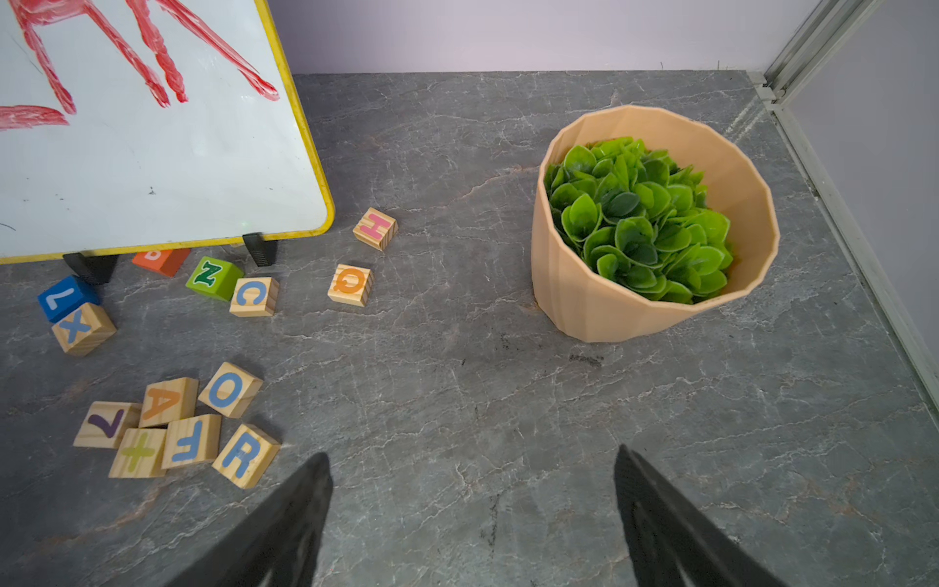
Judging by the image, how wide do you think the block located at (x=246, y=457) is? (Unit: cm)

approximately 3.3 cm

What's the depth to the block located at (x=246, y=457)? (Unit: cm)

approximately 23.4 cm

